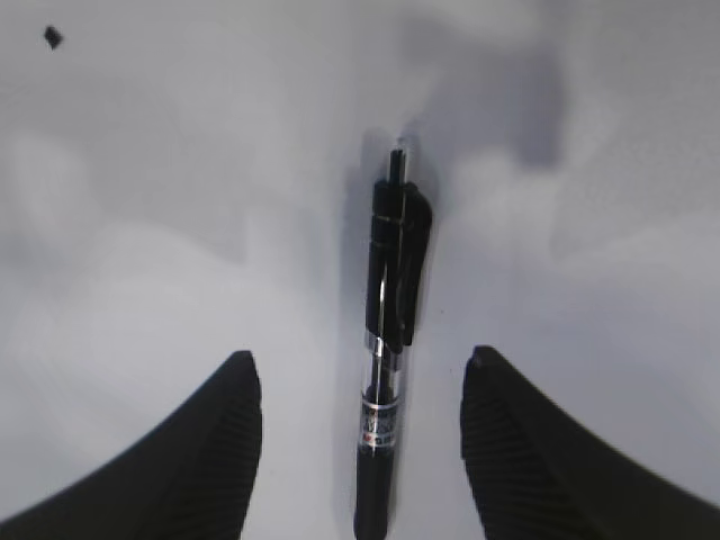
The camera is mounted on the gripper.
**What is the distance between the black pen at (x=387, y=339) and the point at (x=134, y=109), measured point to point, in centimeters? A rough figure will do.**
Approx. 9 centimeters

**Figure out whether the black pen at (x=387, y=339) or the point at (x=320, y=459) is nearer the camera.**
The black pen at (x=387, y=339)

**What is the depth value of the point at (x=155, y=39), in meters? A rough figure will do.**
Approx. 0.14 meters

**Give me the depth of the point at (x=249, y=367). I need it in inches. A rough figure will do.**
Approx. 4 inches

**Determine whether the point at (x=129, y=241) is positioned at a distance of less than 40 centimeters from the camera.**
Yes

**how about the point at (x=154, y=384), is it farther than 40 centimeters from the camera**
No

